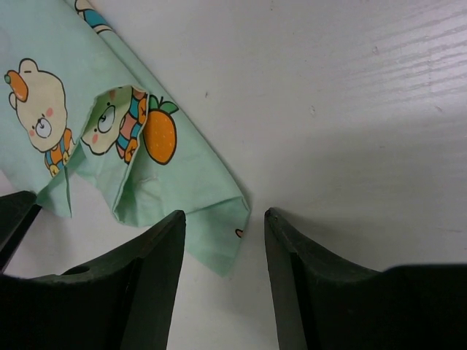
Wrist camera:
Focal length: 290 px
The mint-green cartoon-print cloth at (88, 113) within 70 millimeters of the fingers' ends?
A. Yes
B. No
B
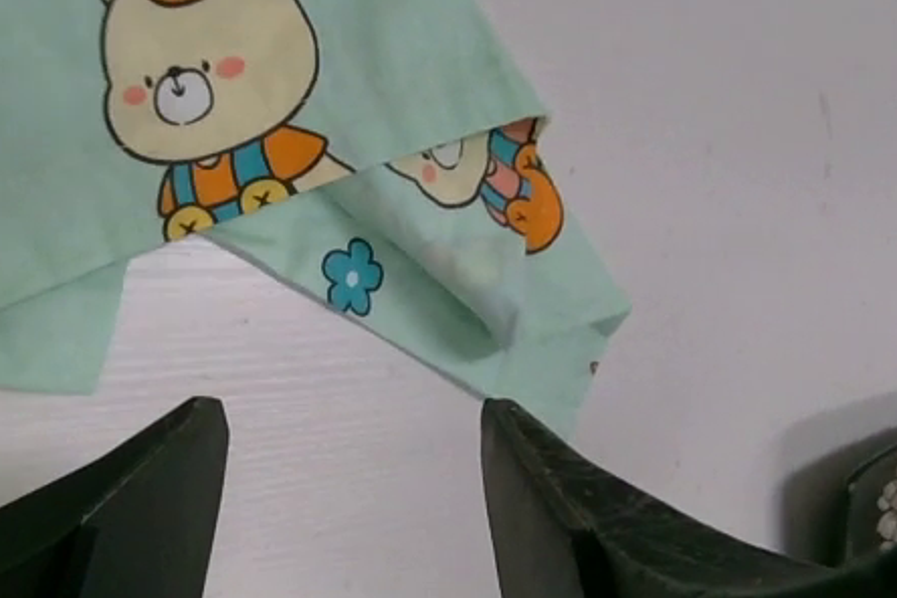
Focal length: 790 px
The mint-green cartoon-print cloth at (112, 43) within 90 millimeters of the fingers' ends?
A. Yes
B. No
B
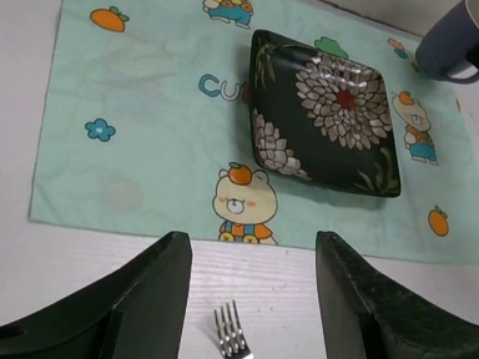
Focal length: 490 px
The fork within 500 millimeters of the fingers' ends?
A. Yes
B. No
A
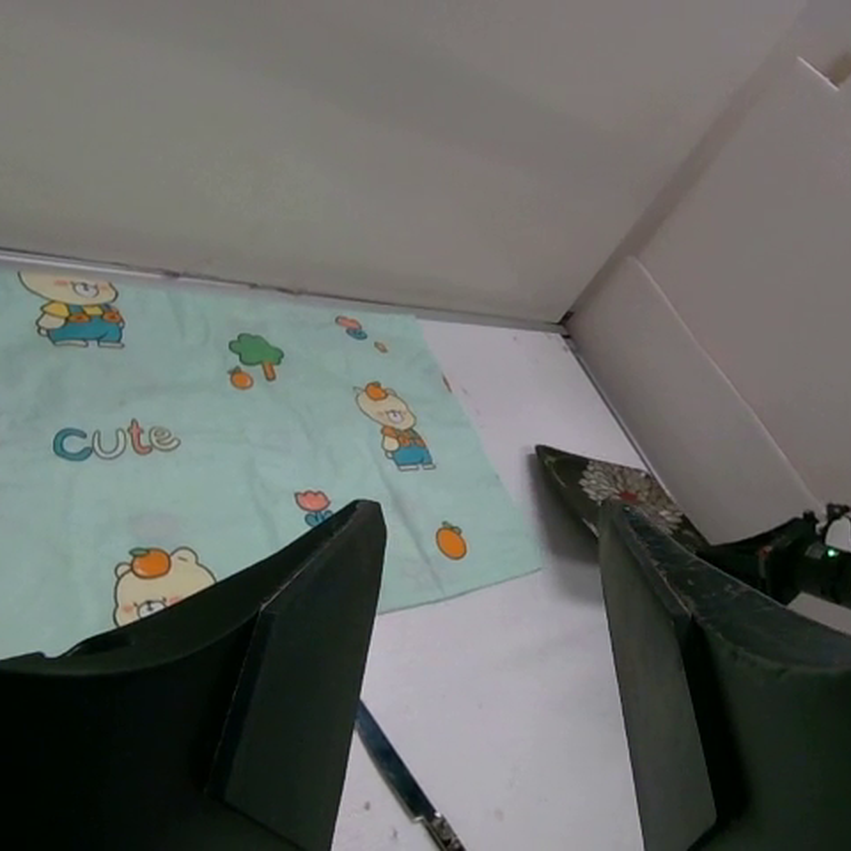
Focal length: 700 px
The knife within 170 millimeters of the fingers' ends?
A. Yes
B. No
B
